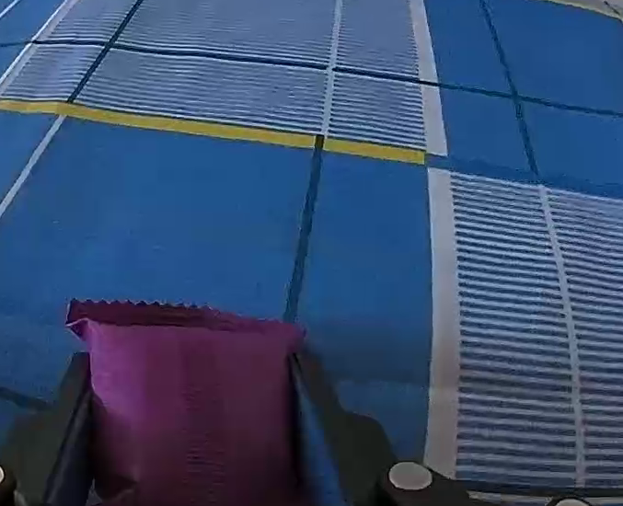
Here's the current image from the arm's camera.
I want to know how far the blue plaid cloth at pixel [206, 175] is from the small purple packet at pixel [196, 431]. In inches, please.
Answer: 3.8 in
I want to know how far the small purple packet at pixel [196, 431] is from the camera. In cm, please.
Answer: 9.8 cm
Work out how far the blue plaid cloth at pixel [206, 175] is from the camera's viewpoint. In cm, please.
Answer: 17.6 cm
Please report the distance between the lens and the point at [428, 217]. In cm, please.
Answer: 17.2 cm
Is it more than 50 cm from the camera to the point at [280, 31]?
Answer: no
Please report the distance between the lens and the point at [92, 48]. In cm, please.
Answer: 21.9 cm
